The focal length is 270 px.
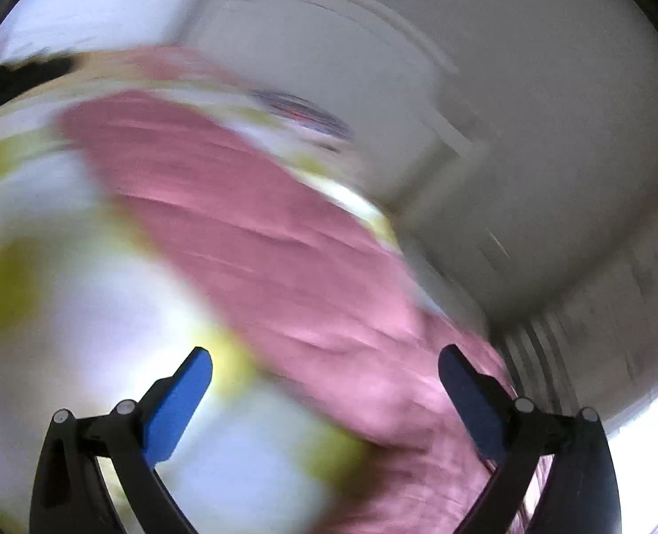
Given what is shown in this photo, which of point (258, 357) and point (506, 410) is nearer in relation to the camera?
point (506, 410)

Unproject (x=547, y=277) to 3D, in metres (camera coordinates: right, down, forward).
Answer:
(0.988, 0.042, 0.952)

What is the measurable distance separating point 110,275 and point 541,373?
1.19 m

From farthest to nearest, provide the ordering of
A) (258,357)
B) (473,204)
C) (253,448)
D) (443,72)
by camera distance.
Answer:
(473,204)
(443,72)
(258,357)
(253,448)

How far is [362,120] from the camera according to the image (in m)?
0.97

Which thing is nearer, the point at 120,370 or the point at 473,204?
the point at 120,370

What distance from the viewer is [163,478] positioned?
3.39 inches

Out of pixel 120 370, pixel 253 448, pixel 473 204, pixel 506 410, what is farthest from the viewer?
pixel 473 204

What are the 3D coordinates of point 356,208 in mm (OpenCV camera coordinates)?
(38, -82, 374)

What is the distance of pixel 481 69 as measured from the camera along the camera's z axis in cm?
71.4

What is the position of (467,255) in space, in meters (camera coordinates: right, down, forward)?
(0.598, -0.054, 1.079)

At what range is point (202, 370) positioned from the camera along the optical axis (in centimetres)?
9.5

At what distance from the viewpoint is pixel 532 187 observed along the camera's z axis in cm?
84.5

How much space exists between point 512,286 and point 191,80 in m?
1.33

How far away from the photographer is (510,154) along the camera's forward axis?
830 mm

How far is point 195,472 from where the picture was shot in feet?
0.33

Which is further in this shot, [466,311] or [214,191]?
[466,311]

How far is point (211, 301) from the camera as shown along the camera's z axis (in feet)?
0.50

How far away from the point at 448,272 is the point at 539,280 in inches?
18.24

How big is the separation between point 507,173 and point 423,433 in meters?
1.06

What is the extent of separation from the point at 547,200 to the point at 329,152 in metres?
0.90

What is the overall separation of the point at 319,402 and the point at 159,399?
0.412 feet

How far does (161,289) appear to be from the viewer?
0.12 metres
